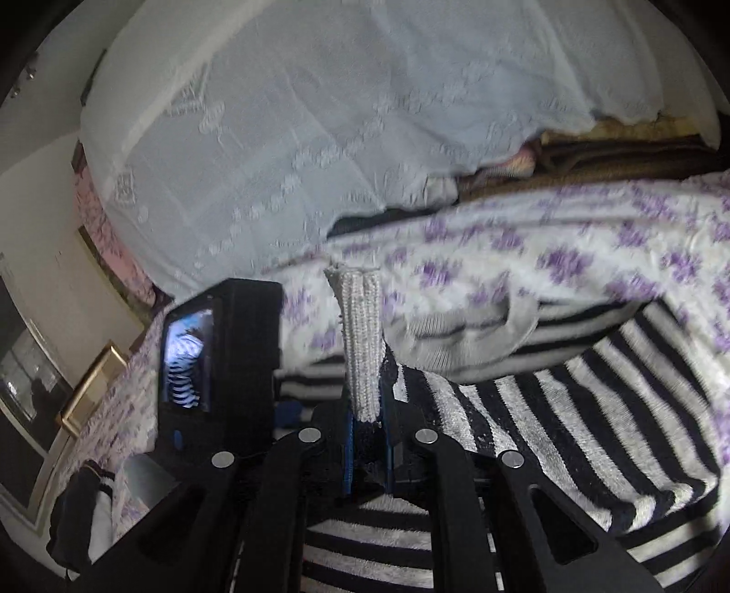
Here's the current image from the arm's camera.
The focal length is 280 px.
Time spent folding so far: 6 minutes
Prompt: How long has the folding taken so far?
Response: The folding has taken 6 minutes so far.

Prompt: What's the distance between the pale blue embroidered cover located at (320,128) and the point at (429,174)? Report lengths in centimetres. Digits only.
Response: 24.1

Prompt: What distance is the pale blue embroidered cover located at (320,128) from the camera at? Report lengths in centimetres. Digits only.
Response: 47.8

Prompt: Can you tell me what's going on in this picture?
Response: A black gripper is holding the ribbed edge of a black and light grey striped garment spread on a white cloth with purple flowers, with a pale embroidered cover behind it.

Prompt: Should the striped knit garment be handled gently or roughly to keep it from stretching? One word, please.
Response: Gently

